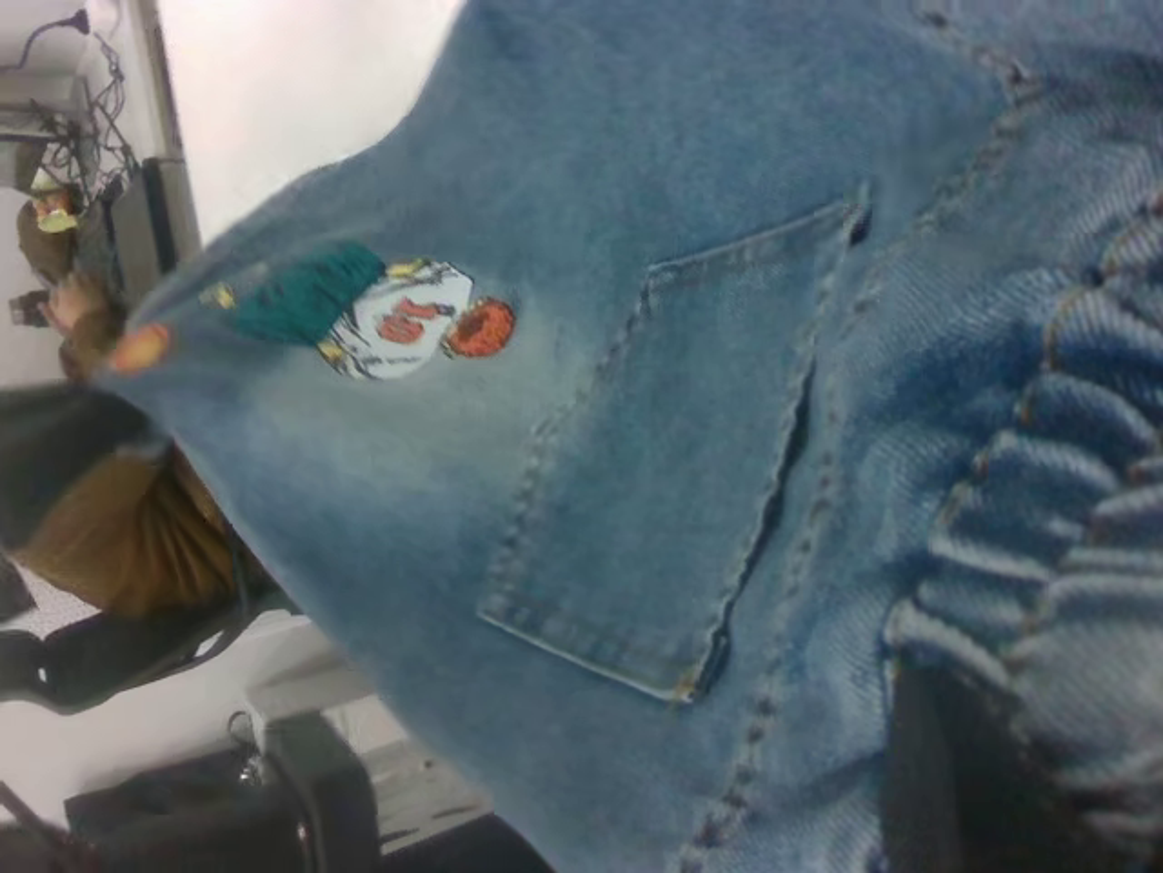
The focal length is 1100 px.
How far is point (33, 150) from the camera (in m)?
2.45
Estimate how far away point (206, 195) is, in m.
0.86
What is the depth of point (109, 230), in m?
2.06
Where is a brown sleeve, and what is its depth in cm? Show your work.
Position in the image: (128, 544)
Edges: (97, 604), (186, 492)
Apparent span = √((186 − 97)² + (604 − 492)²) = 143 px
Real span ≈ 29.5 cm
Distance = focal length × real span / apparent span = 1100 × 29.5 / 143 = 226.9 cm
